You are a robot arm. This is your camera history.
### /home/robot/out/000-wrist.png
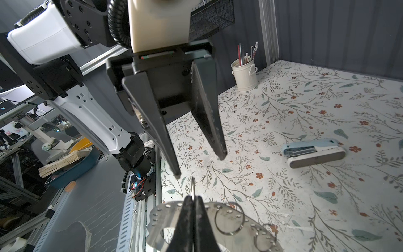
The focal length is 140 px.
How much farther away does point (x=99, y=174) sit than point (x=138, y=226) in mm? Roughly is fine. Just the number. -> 288
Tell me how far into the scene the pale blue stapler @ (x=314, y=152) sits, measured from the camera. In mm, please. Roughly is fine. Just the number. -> 305
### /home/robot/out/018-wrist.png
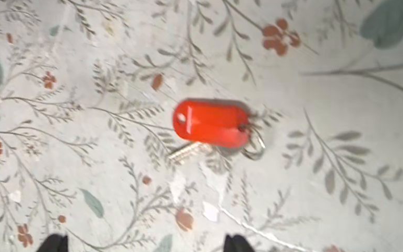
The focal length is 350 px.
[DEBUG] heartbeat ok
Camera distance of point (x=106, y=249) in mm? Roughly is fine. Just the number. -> 257
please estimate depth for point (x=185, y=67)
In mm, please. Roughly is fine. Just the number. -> 216
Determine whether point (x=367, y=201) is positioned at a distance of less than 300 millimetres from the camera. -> Yes
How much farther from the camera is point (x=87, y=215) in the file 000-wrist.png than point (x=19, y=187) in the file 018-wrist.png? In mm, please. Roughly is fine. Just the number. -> 211
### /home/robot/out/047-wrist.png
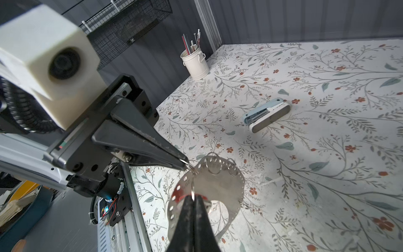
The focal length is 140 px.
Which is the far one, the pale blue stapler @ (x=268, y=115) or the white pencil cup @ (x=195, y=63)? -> white pencil cup
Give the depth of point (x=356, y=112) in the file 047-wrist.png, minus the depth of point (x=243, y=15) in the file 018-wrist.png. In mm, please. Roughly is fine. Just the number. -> 80
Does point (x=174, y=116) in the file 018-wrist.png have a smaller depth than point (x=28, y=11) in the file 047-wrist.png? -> No
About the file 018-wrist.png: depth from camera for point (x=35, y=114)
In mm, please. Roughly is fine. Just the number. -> 276
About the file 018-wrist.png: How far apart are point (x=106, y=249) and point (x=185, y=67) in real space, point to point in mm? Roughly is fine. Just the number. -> 133
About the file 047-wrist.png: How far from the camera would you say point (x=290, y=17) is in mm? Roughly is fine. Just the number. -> 486
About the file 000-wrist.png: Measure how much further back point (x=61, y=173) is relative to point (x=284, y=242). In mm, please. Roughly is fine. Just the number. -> 431
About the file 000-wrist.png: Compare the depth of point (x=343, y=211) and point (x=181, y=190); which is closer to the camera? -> point (x=343, y=211)
